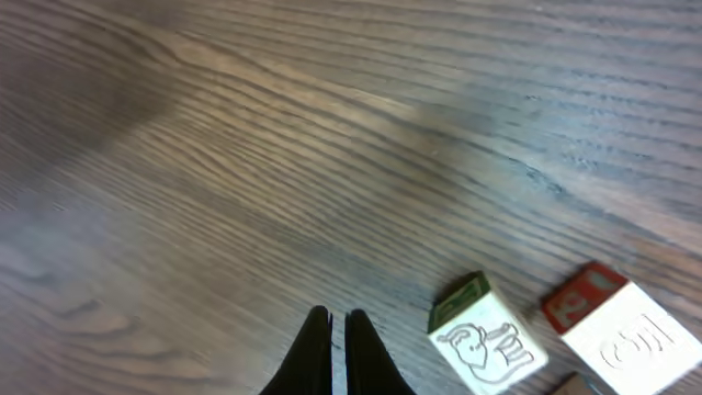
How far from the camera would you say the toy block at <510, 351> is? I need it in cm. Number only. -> 12.3
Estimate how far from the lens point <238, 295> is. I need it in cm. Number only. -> 18.4
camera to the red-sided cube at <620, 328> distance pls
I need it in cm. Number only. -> 11.4
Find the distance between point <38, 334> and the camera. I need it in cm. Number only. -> 22.2
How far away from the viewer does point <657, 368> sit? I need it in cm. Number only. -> 11.2
